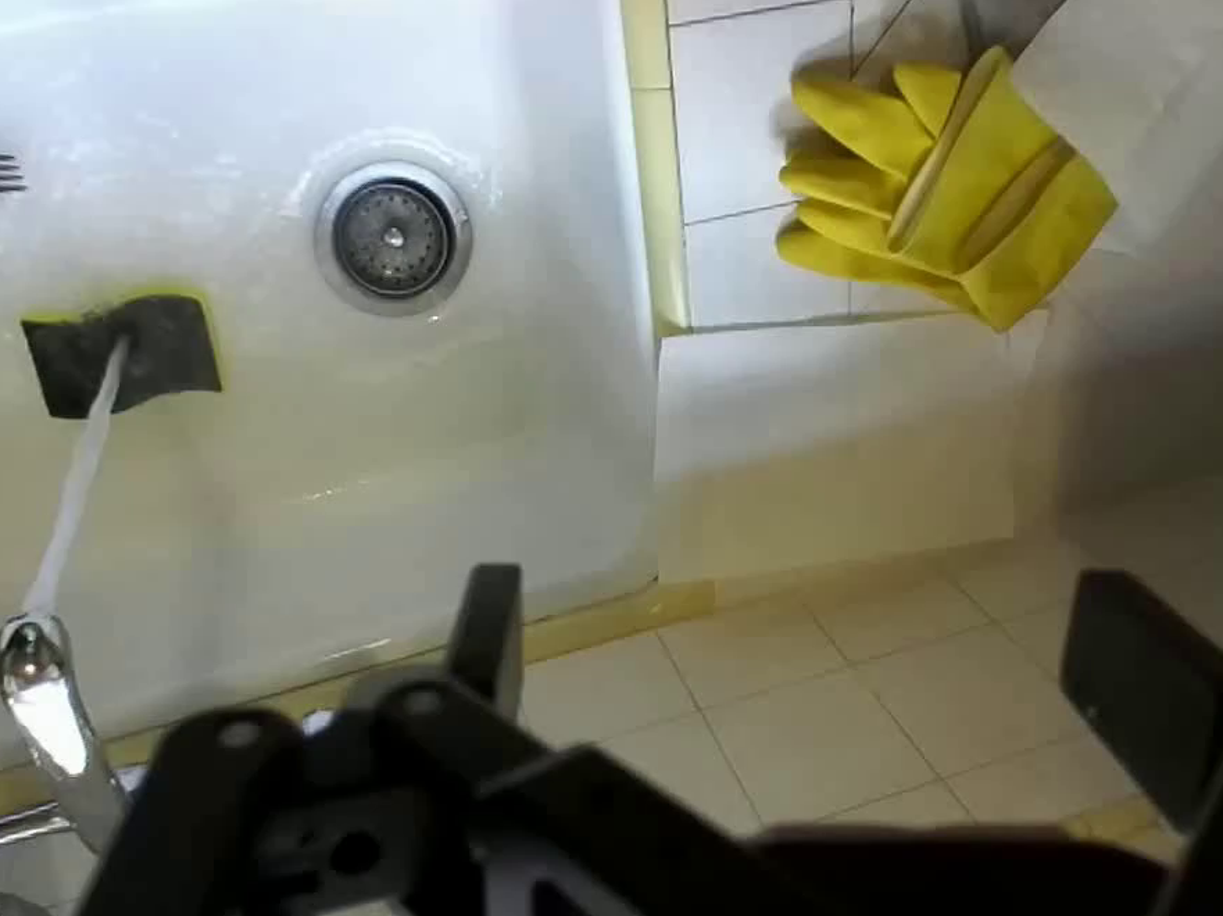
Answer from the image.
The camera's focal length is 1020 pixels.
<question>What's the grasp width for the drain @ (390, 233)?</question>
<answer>The drain @ (390, 233): about 110 mm.</answer>
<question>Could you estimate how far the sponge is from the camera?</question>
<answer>The camera is 703 mm from the sponge.</answer>
